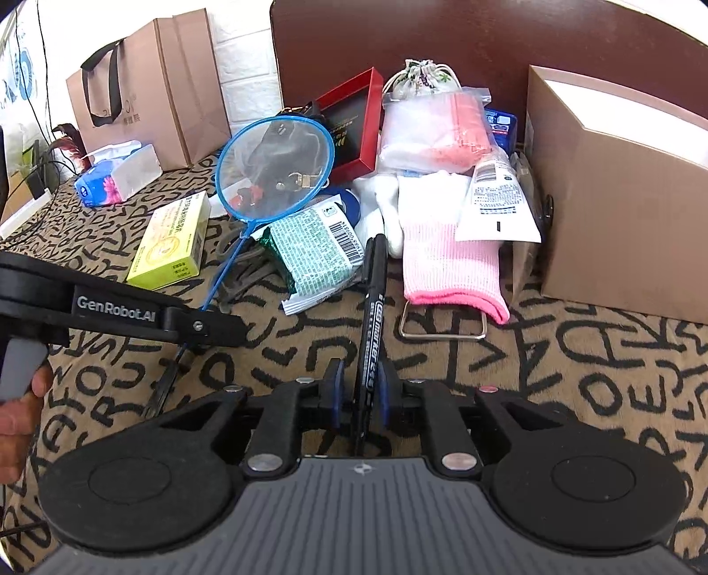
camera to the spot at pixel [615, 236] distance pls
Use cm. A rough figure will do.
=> 15 cm
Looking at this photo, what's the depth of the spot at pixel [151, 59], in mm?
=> 314 mm
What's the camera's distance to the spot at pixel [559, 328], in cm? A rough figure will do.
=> 18 cm
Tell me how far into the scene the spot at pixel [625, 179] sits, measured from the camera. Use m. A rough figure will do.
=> 0.12 m
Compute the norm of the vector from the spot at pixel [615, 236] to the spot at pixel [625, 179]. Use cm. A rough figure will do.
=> 4 cm
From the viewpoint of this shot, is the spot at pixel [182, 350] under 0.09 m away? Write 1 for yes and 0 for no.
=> 0
